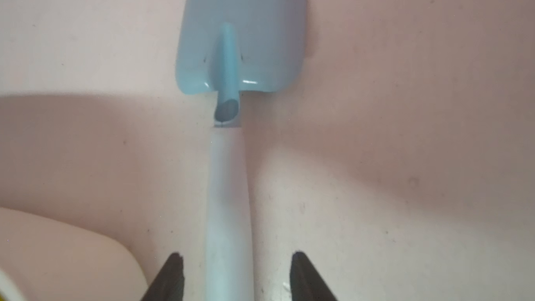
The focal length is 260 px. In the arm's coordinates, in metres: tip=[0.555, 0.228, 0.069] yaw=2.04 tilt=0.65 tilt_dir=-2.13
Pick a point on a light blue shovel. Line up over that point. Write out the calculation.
Light blue shovel: at (243, 17)
Spot straight below the gripper: (270, 230)
Offset right in the picture ≈ -0.006 m
Offset up in the picture ≈ 0.097 m
Picture right, in the arm's axes = (cos(yaw), sin(yaw)) = (cos(2.04), sin(2.04)) = (-0.452, 0.892)
Picture up, in the arm's axes = (-sin(yaw), cos(yaw)) = (-0.892, -0.452)
Move = offset right * picture right + offset up * picture up = -0.006 * (-0.452, 0.892) + 0.097 * (-0.892, -0.452) = (-0.084, -0.049) m
New position = tip + move = (0.555, 0.228) + (-0.084, -0.049) = (0.471, 0.179) m
Length of the move = sqrt((-0.084)^2 + (-0.049)^2) = 0.097 m
Lined up already (within 0.02 m)? 0.097 >= 0.02, so no
